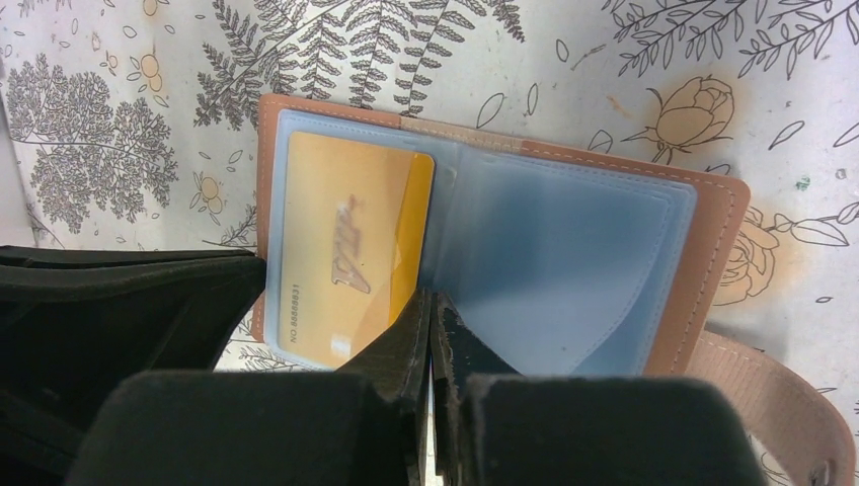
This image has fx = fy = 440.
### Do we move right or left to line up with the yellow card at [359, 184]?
I'd say left.

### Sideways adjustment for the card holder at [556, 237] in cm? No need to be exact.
Something like 4 centimetres right.

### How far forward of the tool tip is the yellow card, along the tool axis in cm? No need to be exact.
About 3 centimetres along the axis.

